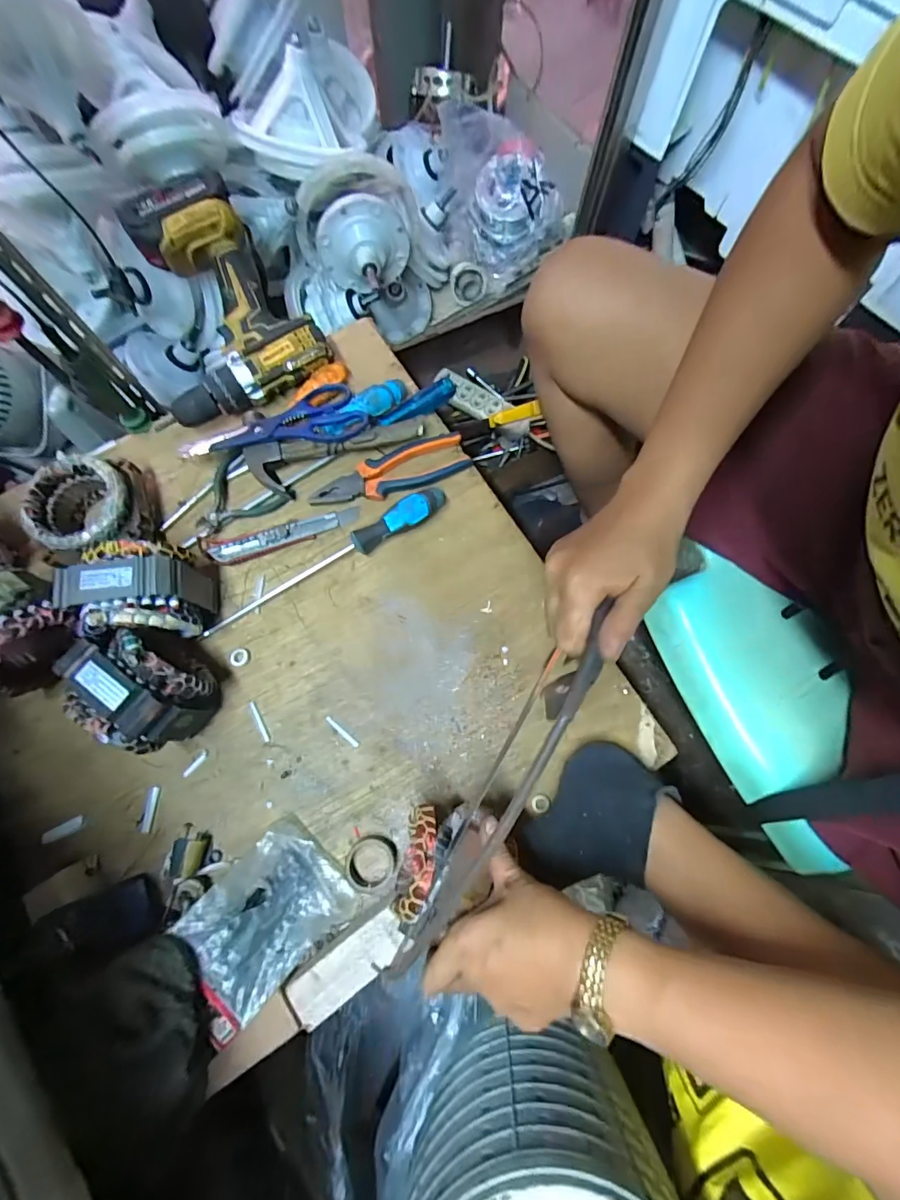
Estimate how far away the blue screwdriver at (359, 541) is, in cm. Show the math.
Edge pixels: (209, 630), (446, 497)
Real size across the view ≈ 29.4 cm
Size in the image = √((446 − 209)² + (630 − 497)²) = 272 px
Focal length ≈ 470 px
Depth = focal length × real size / size in the image = 470 × 29.4 / 272 = 50.8 cm
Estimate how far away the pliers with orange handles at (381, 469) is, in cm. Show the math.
Edge pixels: (323, 504), (469, 460)
Real size across the view ≈ 17.7 cm
Size in the image = √((469 − 323)² + (504 − 460)²) = 152 px
Depth = focal length × real size / size in the image = 470 × 17.7 / 152 = 54.7 cm
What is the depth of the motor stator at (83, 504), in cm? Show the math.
Edge pixels: (20, 506), (161, 506)
Real size across the view ≈ 15.1 cm
Size in the image = 161 − 20 = 141 px
Depth = focal length × real size / size in the image = 470 × 15.1 / 141 = 50.3 cm
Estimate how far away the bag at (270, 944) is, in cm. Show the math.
Edge pixels: (357, 893), (212, 1043)
Real size across the view ≈ 18.7 cm
Size in the image = √((357 − 212)² + (1043 − 893)²) = 209 px
Depth = focal length × real size / size in the image = 470 × 18.7 / 209 = 42.1 cm
